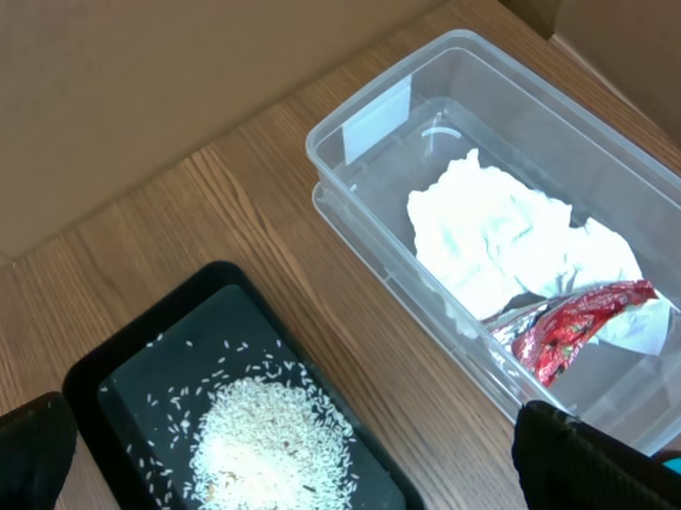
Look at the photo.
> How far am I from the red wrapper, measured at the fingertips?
Approx. 33.8 centimeters
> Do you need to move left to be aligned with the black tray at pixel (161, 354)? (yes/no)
Yes
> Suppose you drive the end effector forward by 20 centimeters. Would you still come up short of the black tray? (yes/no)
Yes
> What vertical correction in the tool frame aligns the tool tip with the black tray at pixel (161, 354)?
Down by 19.7 centimeters
